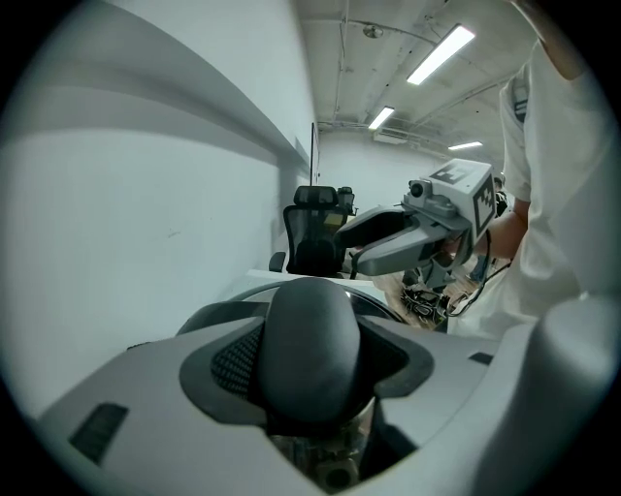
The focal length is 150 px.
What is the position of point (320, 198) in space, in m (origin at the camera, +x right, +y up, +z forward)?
(0.083, 0.387, 1.132)

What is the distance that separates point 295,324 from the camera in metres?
0.092

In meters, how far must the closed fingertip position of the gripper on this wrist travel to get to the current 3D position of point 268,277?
0.569

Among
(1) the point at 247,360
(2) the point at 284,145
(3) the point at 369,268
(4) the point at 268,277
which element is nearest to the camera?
(1) the point at 247,360

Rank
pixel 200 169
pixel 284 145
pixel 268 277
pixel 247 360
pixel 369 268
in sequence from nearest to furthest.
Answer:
1. pixel 247 360
2. pixel 369 268
3. pixel 200 169
4. pixel 268 277
5. pixel 284 145

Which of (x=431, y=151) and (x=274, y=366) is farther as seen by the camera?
(x=431, y=151)

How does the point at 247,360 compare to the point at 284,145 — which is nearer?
the point at 247,360

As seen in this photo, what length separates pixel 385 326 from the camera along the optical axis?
0.277 feet

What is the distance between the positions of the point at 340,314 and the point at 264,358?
0.196ft

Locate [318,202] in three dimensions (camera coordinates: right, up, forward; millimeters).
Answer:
(68, 349, 1141)

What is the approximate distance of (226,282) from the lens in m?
0.609

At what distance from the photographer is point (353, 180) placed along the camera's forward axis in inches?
170.54

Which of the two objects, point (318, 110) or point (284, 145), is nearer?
point (284, 145)

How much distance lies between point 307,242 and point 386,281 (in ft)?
4.584

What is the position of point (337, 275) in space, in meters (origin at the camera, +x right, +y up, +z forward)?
(0.235, -0.256, 1.247)

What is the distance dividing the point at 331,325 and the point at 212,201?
0.610 m

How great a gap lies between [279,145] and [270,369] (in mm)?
1302

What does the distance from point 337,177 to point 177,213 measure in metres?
4.732

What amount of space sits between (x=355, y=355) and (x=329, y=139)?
17.981 feet

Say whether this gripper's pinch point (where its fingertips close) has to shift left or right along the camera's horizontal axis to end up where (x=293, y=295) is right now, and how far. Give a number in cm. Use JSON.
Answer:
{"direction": "left", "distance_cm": 2.1}

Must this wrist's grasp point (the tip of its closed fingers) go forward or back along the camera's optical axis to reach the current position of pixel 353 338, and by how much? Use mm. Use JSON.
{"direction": "back", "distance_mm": 21}

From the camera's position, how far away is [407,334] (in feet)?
0.222

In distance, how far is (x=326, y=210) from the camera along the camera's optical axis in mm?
1153

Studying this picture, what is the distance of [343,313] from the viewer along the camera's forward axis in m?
0.101

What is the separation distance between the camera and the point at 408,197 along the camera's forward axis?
159mm

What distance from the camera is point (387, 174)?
4.145 m

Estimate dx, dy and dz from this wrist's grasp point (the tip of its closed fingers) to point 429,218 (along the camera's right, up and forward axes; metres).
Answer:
(0.115, 0.082, 0.016)
